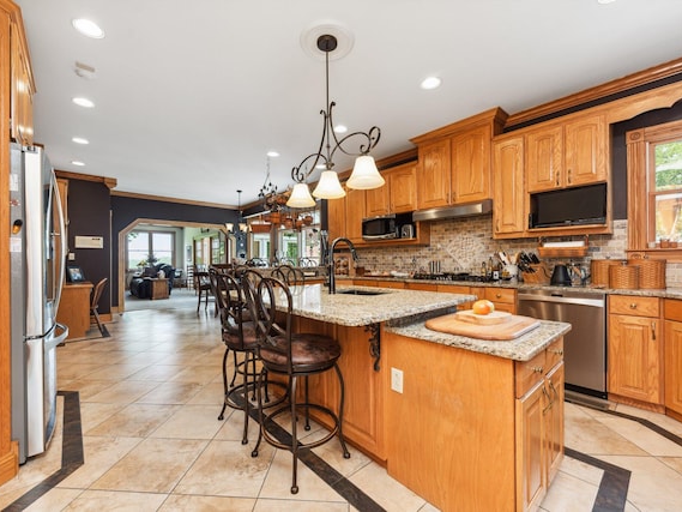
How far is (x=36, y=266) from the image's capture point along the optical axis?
167 centimetres

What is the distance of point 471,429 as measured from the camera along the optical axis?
4.19 feet

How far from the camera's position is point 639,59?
244 cm

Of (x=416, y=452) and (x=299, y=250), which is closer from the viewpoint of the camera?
(x=416, y=452)

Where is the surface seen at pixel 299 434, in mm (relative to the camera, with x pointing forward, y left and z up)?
(2025, 273, -1144)

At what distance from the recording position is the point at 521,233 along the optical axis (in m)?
3.19

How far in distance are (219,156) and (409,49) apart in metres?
3.21

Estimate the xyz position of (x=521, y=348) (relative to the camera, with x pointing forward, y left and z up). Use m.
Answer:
(1.20, -0.66, -0.34)

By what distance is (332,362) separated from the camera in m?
1.68

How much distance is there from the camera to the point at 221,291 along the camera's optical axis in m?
2.07

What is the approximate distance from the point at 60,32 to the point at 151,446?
2.67 m

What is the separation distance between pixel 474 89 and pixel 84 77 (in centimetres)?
323

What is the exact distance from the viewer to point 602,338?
2.49 m

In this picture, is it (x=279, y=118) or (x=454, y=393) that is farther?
(x=279, y=118)

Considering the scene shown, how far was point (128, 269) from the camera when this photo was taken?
11.9 meters

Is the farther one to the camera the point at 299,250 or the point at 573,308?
the point at 299,250

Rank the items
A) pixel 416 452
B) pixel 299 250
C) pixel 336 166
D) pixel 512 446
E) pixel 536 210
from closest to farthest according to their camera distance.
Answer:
pixel 512 446
pixel 416 452
pixel 536 210
pixel 336 166
pixel 299 250

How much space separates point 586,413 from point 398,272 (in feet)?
8.46

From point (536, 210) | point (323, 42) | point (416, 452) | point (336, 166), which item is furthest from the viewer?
point (336, 166)

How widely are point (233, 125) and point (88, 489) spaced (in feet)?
10.6

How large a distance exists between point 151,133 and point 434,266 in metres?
3.86

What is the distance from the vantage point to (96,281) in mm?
5852

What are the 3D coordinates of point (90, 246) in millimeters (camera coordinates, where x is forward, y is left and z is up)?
(5688, 4634, 178)
